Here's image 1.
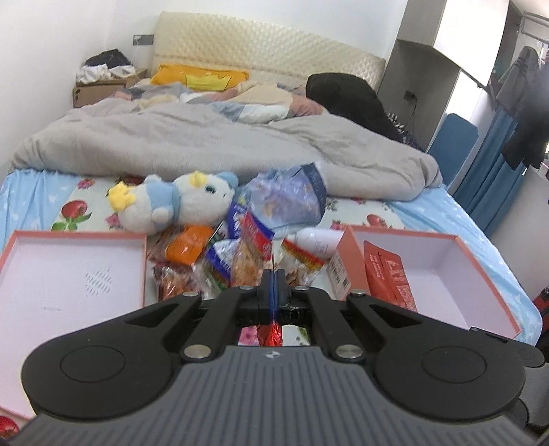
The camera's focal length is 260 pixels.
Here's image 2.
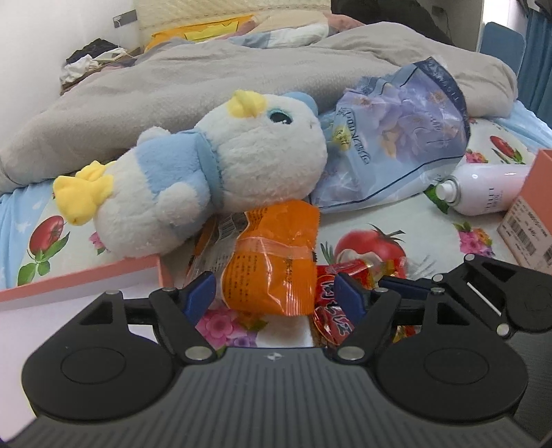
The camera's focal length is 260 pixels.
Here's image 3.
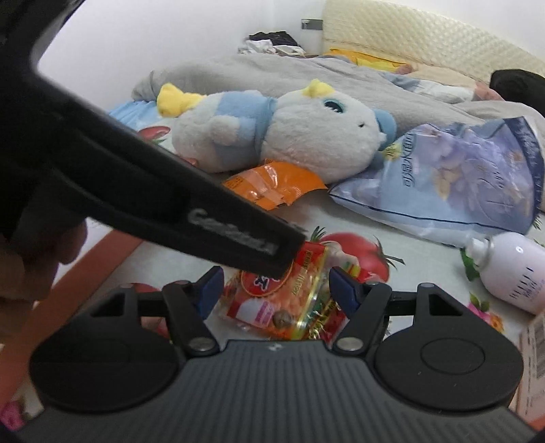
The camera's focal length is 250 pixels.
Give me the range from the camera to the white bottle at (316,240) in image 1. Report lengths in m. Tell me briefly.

0.500 meters.

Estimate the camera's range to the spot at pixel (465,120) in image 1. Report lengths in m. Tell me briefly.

Approximately 1.430 meters.

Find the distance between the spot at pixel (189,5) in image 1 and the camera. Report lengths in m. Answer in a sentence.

The camera is 1.339 meters from the spot at pixel (189,5) in image 1.

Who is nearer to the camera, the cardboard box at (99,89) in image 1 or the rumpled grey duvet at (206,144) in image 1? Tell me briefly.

The rumpled grey duvet, I think.

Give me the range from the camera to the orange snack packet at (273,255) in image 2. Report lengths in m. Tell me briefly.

Around 0.164 meters.

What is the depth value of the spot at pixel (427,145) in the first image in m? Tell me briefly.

Approximately 1.824 meters.

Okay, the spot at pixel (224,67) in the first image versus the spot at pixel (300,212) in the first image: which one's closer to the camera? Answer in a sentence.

It looks like the spot at pixel (300,212) in the first image is nearer.

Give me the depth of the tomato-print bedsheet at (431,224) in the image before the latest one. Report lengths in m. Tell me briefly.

Around 0.236 meters.

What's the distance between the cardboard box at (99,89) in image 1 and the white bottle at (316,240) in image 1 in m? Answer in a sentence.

My estimate is 1.649 meters.

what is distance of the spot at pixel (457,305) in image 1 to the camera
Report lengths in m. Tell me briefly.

0.483 meters or so.

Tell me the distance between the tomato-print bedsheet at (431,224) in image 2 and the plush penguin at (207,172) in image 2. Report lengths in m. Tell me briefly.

roughly 0.224 meters

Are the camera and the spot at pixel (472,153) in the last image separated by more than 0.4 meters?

No.

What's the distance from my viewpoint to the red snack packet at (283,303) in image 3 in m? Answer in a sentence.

The red snack packet at (283,303) in image 3 sits about 0.152 meters away.

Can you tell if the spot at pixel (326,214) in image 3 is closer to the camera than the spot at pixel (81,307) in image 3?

No.

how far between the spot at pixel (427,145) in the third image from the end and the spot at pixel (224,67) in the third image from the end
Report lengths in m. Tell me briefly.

Around 1.732 meters.

